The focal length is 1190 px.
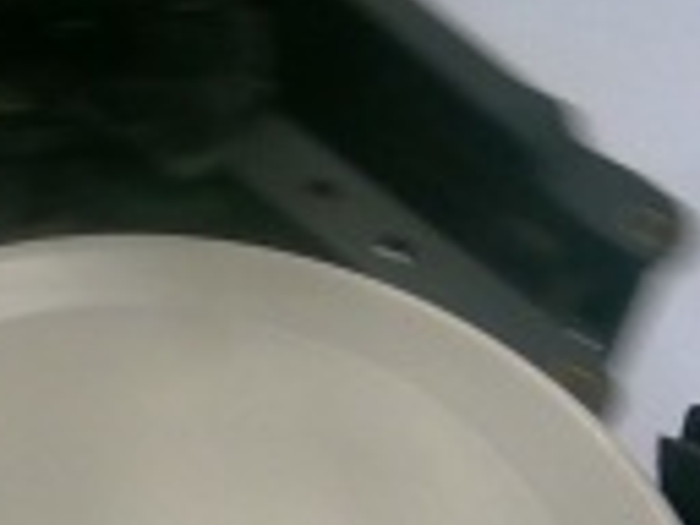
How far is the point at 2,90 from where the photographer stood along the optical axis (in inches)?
4.97

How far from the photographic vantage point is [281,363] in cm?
9.4

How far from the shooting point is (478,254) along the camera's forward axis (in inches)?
5.58

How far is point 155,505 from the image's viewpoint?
0.277 feet

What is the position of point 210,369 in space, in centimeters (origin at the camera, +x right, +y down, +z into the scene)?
(-1.1, 0.8, 9.3)

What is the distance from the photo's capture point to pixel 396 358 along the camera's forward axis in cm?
9.6

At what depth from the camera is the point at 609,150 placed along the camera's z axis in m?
0.441

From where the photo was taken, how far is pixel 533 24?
0.499 meters

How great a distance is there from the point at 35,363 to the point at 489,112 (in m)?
0.064

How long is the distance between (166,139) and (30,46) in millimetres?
18

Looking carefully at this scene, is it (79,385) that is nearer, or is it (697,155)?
(79,385)

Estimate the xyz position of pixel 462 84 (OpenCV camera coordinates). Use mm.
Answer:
(11, -18, 136)

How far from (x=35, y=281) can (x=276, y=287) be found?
0.063 ft

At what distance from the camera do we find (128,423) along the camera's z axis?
88 millimetres

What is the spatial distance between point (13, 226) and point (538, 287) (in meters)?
0.058

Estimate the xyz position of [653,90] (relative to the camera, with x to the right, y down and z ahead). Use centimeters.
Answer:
(10.1, -5.9, 47.0)

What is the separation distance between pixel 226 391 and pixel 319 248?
4.1 centimetres

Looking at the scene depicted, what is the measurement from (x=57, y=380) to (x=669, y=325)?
31.1cm

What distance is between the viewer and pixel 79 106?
5.04 inches
